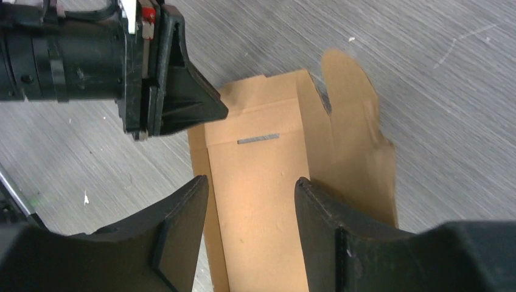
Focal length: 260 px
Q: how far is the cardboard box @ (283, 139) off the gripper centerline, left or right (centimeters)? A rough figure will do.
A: right by 4 cm
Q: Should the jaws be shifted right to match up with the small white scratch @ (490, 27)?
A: yes
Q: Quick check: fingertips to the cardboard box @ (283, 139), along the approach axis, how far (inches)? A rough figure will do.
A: about 4 in
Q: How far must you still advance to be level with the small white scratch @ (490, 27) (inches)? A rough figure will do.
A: about 6 in
